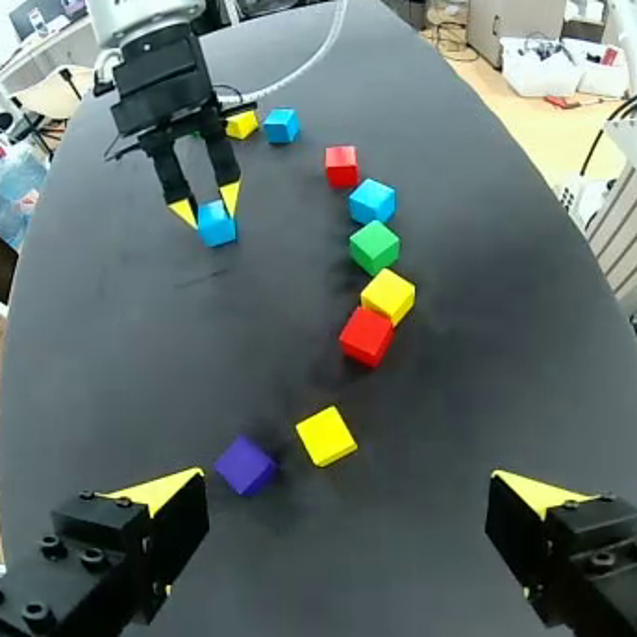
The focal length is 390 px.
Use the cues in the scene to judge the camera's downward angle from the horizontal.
63 degrees

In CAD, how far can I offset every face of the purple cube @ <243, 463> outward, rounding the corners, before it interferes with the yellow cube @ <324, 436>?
2.4cm

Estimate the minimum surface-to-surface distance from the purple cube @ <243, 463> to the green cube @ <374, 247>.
16.3cm

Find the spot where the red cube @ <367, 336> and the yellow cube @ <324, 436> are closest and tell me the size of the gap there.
4.1cm

